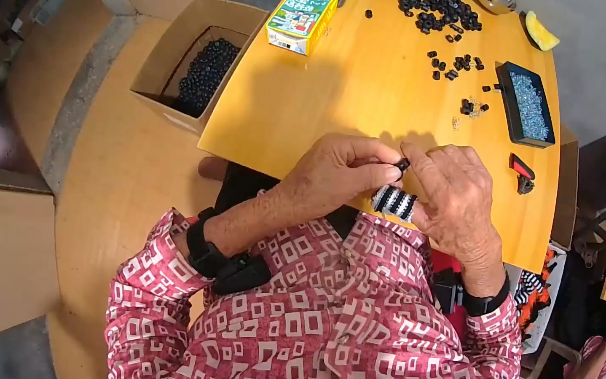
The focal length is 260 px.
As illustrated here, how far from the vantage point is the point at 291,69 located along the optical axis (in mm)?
320

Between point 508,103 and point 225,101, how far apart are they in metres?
0.441

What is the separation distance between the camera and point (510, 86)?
307mm

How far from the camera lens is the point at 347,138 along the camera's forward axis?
0.760 feet

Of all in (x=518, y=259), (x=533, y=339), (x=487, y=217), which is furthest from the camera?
(x=533, y=339)

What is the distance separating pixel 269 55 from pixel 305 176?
20.2 centimetres

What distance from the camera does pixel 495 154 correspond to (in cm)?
32.2

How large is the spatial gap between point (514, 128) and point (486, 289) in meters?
0.270

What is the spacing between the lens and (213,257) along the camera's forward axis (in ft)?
0.776

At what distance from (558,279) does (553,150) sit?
1.925 feet

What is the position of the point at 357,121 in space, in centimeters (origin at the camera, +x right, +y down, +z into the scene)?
(6.8, -8.7, 31.7)

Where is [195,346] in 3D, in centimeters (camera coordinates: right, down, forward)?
(-9.8, 13.5, 18.2)

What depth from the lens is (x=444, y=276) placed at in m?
0.276

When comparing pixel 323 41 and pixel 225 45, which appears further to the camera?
pixel 225 45

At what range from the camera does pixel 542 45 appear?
32.2cm

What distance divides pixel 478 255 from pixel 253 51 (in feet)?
1.230

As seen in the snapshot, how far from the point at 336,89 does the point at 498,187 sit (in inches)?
11.35

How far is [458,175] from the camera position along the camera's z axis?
0.205m

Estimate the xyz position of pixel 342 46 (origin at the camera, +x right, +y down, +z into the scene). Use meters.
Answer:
(0.051, -0.203, 0.326)

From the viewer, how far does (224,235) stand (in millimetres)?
231

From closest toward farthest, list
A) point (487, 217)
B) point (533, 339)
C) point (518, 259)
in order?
point (487, 217) → point (518, 259) → point (533, 339)

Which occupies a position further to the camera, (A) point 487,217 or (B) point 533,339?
(B) point 533,339
